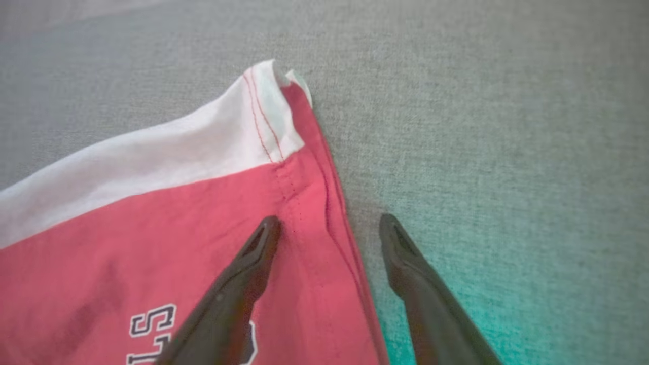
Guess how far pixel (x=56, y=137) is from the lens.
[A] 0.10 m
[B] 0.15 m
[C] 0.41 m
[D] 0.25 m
[B] 0.15 m

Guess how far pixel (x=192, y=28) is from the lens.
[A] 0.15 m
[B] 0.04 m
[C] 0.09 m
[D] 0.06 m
[A] 0.15 m

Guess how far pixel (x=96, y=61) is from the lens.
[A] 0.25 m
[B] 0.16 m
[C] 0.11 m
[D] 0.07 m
[B] 0.16 m

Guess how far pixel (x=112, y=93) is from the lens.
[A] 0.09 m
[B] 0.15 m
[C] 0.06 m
[B] 0.15 m

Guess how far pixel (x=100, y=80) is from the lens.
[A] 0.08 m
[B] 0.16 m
[B] 0.16 m

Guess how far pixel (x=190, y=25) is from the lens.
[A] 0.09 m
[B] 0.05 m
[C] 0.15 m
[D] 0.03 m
[C] 0.15 m

